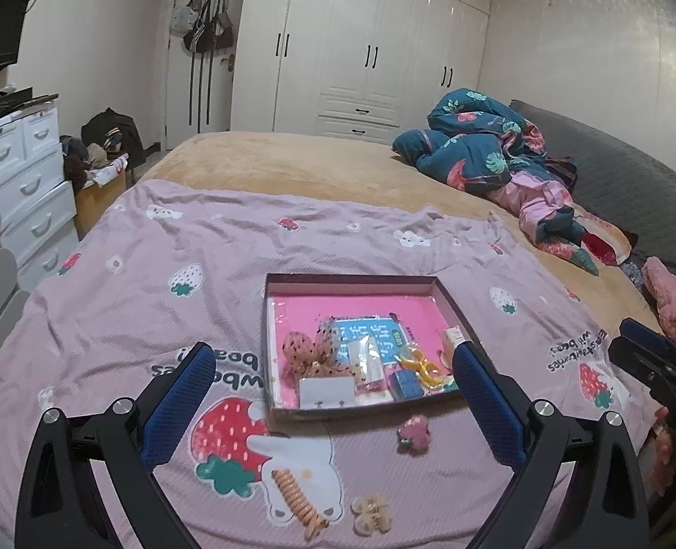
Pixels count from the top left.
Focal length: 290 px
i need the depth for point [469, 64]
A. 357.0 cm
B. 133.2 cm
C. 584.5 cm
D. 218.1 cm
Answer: D
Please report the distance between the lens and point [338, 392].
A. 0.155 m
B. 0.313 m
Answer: B
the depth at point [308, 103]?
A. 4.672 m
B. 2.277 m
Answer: B
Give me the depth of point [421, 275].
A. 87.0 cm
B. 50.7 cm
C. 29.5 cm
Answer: B
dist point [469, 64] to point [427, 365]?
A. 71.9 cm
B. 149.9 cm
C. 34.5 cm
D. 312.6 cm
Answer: D
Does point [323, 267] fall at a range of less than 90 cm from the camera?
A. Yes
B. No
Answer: A
